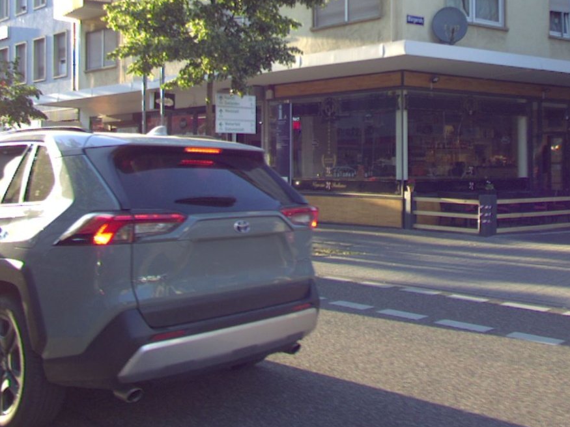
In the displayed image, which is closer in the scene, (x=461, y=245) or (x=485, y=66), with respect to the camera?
(x=461, y=245)

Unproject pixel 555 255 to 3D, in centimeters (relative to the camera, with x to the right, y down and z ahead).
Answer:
(472, 72, 1122)

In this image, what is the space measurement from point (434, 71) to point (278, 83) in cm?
434

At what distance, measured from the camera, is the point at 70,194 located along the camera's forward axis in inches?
134

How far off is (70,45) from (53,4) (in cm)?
231

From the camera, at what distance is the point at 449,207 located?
14791 mm

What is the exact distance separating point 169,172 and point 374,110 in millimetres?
12211

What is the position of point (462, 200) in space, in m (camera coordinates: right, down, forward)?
(3.84, -0.27, 13.82)

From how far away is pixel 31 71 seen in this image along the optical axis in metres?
28.0

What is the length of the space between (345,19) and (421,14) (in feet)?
6.63

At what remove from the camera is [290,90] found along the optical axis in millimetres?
17249

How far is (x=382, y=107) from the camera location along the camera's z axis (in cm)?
1506

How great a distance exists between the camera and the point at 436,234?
14238 millimetres

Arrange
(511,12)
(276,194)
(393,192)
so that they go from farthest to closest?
1. (511,12)
2. (393,192)
3. (276,194)

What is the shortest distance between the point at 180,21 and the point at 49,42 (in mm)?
16341

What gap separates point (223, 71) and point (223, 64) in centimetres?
215

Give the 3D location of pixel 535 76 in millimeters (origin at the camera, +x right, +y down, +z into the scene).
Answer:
(6343, -3356, 15850)

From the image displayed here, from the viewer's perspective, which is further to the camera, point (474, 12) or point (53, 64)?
point (53, 64)

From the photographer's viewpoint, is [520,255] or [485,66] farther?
[485,66]

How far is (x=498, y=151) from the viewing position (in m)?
23.3

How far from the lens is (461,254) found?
38.7 feet

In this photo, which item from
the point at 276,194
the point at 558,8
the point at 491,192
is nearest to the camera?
the point at 276,194

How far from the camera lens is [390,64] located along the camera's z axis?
46.0ft
